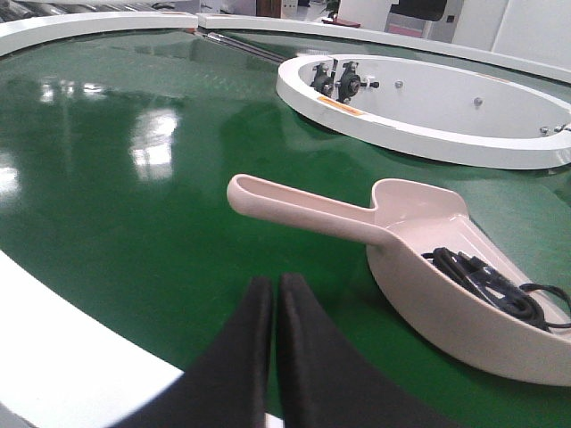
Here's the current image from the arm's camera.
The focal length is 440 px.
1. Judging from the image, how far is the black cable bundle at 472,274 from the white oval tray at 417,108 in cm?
87.2
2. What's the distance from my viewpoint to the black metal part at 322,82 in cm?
98.7
